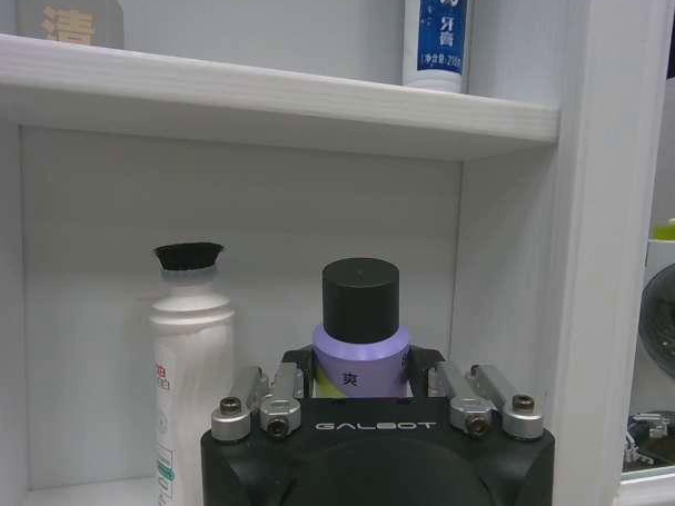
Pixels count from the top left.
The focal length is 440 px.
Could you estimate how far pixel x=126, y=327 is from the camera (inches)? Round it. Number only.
10
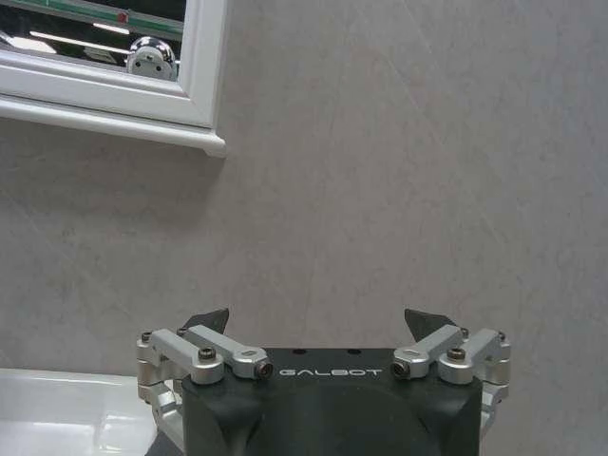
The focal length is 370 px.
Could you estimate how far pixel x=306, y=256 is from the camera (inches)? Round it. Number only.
24
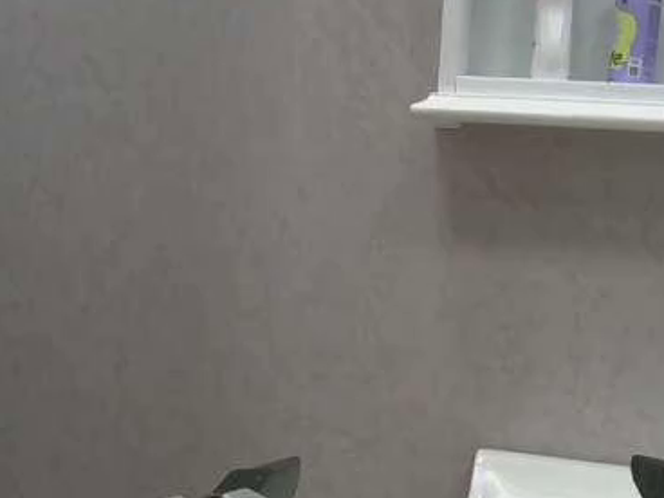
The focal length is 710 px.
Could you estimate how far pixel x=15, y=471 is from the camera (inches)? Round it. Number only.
39
